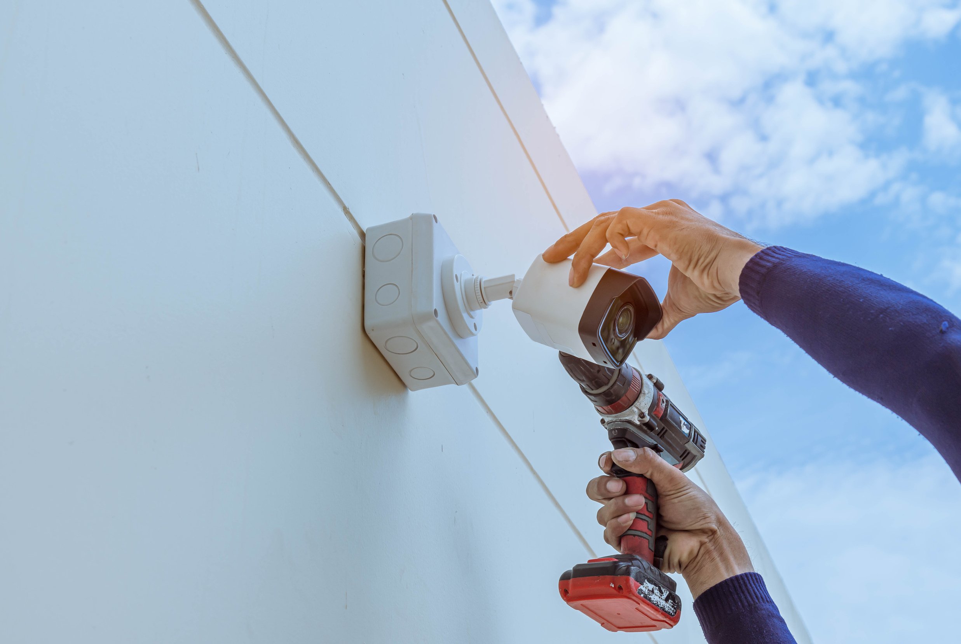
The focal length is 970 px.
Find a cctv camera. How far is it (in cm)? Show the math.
Pixel: (586, 312)
Edges: (515, 298), (655, 323)
Size in pixels = sqrt((655 - 515)**2 + (323 - 298)**2) = 142 px
Real size ~ 11.2 cm
Distance = focal length * real size / size in pixels = 970 * 11.2 / 142 = 76.5 cm
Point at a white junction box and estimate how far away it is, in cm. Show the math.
Pixel: (417, 304)
Edges: (398, 219), (440, 384)
Size in pixels = sqrt((440 - 398)**2 + (384 - 219)**2) = 170 px
Real size ~ 13.1 cm
Distance = focal length * real size / size in pixels = 970 * 13.1 / 170 = 74.7 cm
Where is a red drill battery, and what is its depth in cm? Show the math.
Pixel: (622, 593)
Edges: (560, 579), (679, 606)
Size in pixels = sqrt((679 - 560)**2 + (606 - 579)**2) = 122 px
Real size ~ 10.0 cm
Distance = focal length * real size / size in pixels = 970 * 10.0 / 122 = 79.5 cm
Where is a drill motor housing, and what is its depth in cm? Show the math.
Pixel: (637, 410)
Edges: (560, 355), (701, 459)
Size in pixels = sqrt((701 - 560)**2 + (459 - 355)**2) = 175 px
Real size ~ 17.1 cm
Distance = focal length * real size / size in pixels = 970 * 17.1 / 175 = 94.8 cm
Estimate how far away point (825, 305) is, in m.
0.703
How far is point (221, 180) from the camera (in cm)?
62.1
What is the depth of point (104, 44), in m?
0.557
